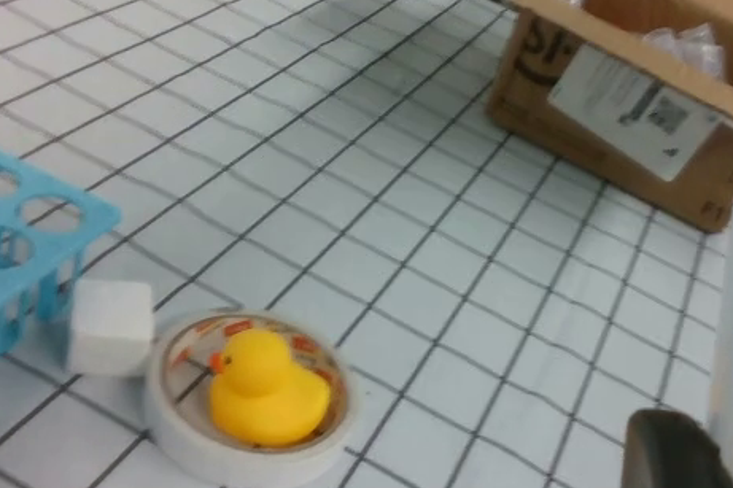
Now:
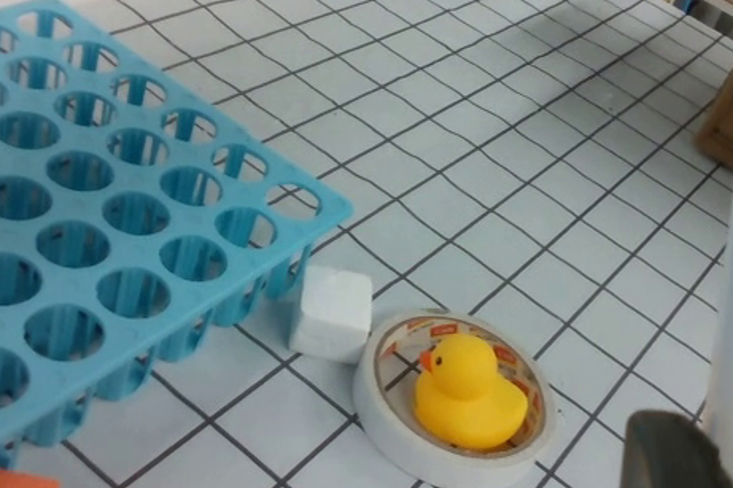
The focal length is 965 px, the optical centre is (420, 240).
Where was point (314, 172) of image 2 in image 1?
[81, 182]
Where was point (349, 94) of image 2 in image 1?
[120, 98]
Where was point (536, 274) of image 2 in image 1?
[335, 259]
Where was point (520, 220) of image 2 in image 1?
[315, 207]
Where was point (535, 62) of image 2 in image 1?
[320, 49]
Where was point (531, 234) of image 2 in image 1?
[328, 220]
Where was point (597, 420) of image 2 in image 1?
[405, 397]
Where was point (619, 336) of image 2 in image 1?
[423, 311]
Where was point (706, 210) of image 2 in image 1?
[501, 178]
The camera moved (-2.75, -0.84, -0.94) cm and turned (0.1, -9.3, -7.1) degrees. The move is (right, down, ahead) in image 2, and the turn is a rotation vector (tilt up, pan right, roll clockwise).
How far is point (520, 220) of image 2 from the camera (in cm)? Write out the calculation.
In image 1: (315, 207)
Lens distortion: small
With the camera's turn undone = (315, 207) rotated by (-0.1, 9.3, 7.1) degrees = (476, 206)
Shift in x = 476 - 520 = -44 px
Pixels from centre = 476 - 420 = 56 px
Depth = (focal length · move right - pixels from centre · move ahead) / shift = (965 · (-2.75) - 56 · (-0.94)) / (-44) = (-2653.75 - (-52.64)) / (-44) = -2601.11 / (-44) = 59.1 cm
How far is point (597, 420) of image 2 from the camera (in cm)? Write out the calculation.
In image 1: (405, 397)
Lens distortion: small
With the camera's turn undone = (405, 397) rotated by (-0.1, 9.3, 7.1) degrees = (543, 407)
Shift in x = 543 - 597 = -54 px
Pixels from centre = 543 - 420 = 123 px
Depth = (focal length · move right - pixels from centre · move ahead) / shift = (965 · (-2.75) - 123 · (-0.94)) / (-54) = (-2653.75 - (-115.62)) / (-54) = -2538.13 / (-54) = 47.0 cm
